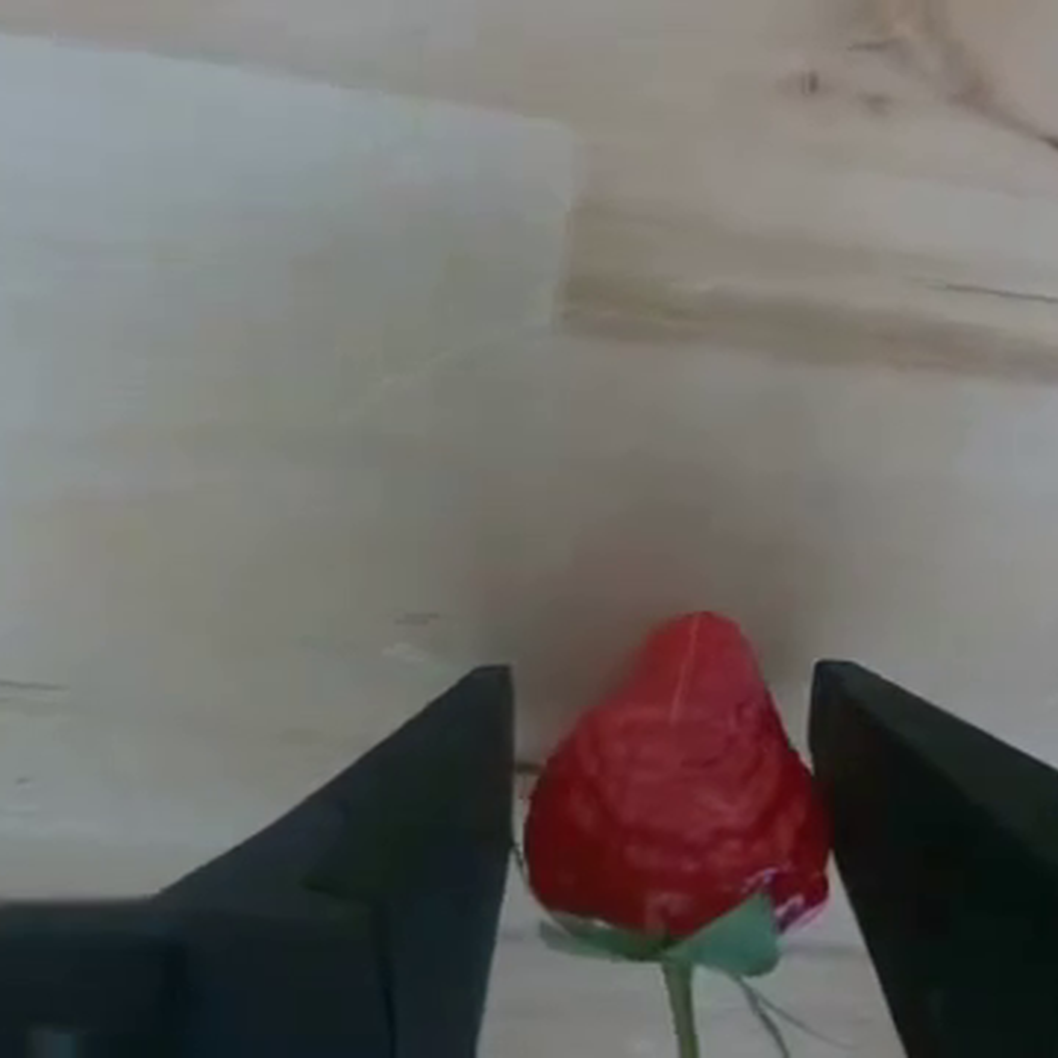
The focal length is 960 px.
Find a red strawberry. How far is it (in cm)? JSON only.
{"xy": [677, 780], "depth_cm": 9.2}
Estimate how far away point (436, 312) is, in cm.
9.8
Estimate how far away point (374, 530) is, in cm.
10.5
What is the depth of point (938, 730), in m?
0.085
